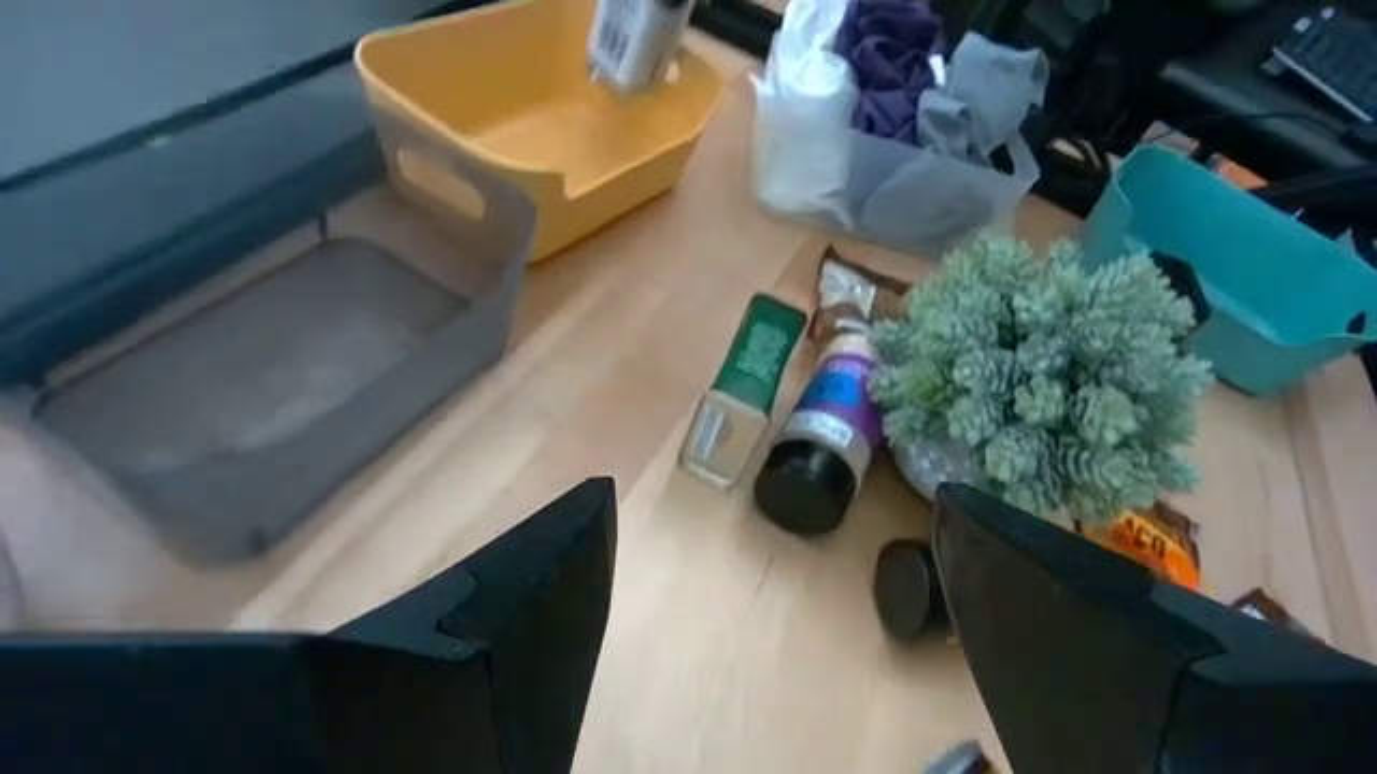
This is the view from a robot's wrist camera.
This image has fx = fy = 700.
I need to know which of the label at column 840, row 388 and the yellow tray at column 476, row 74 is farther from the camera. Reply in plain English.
Of the label at column 840, row 388 and the yellow tray at column 476, row 74, the camera is farther from the yellow tray.
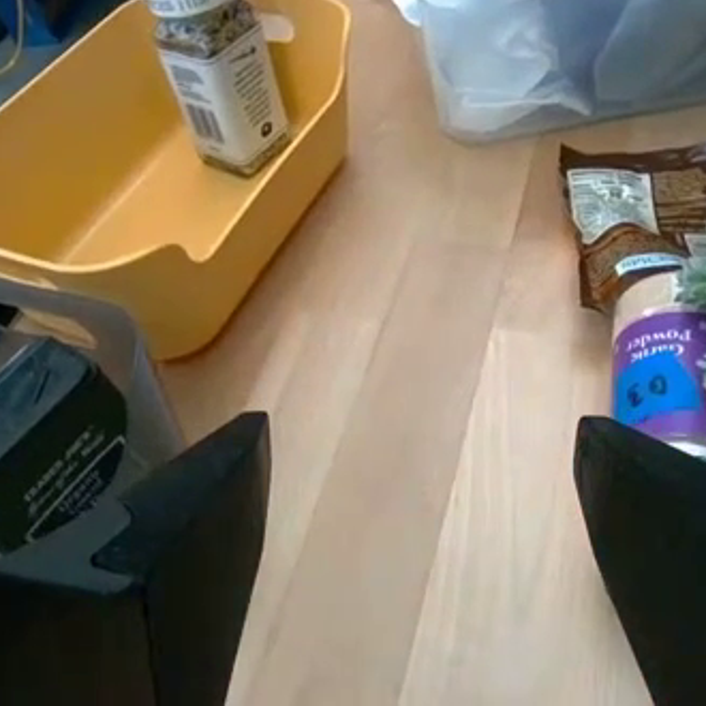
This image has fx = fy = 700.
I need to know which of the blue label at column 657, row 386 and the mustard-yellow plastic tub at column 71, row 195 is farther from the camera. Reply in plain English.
Of the blue label at column 657, row 386 and the mustard-yellow plastic tub at column 71, row 195, the camera is farther from the mustard-yellow plastic tub.
